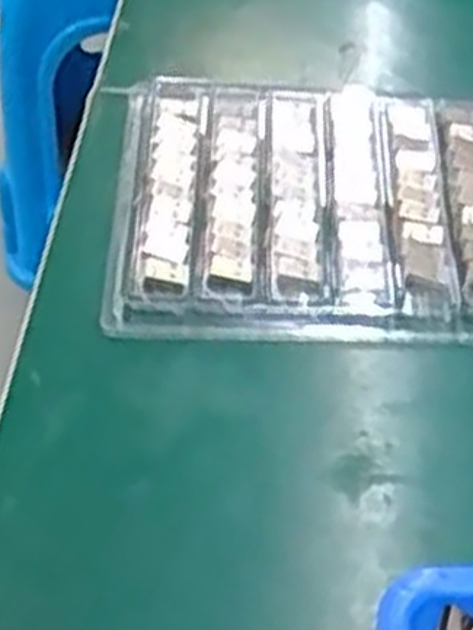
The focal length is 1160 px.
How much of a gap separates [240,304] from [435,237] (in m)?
0.098

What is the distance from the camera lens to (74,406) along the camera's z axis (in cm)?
46.1

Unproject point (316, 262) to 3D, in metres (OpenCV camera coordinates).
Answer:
(0.035, -0.022, 0.508)

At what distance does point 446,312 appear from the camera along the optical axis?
0.493m

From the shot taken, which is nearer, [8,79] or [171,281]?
[171,281]

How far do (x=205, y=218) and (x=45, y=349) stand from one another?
102 millimetres

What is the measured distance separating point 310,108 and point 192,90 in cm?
6.7

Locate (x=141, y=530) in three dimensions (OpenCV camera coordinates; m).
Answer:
(-0.035, 0.079, 0.423)

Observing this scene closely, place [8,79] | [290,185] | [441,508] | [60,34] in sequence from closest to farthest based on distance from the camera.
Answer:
[441,508] < [290,185] < [60,34] < [8,79]

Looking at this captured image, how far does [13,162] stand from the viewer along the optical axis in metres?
1.614

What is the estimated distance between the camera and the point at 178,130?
1.918 feet

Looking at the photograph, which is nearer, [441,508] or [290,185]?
[441,508]

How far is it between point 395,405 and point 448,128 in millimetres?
184

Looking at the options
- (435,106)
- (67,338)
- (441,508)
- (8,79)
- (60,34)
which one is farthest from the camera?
(8,79)

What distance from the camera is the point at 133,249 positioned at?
1.669 feet

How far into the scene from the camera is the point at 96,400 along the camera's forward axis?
0.461 metres

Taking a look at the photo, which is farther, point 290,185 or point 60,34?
point 60,34

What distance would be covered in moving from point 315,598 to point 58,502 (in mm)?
104

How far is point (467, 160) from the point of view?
56.1 centimetres

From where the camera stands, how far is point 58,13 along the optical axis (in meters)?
1.370

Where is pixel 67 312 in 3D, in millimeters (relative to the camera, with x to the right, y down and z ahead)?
(-70, -1, 492)

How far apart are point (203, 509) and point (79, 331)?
0.103 metres

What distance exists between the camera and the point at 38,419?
1.506 feet
